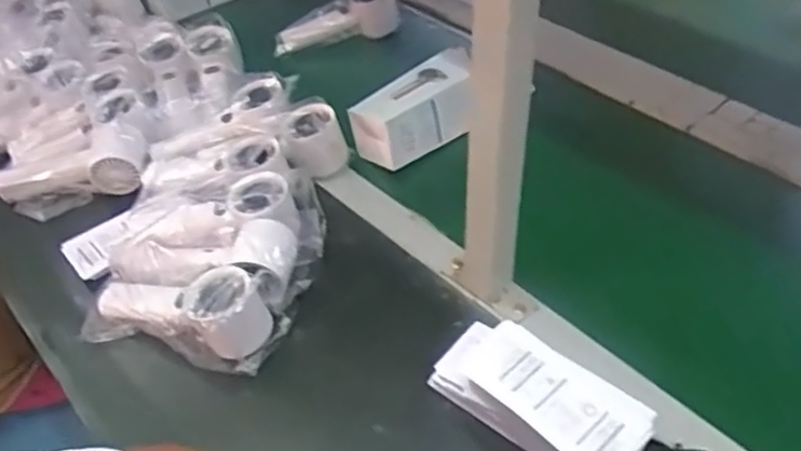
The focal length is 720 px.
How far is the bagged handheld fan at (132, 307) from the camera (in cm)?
59.8
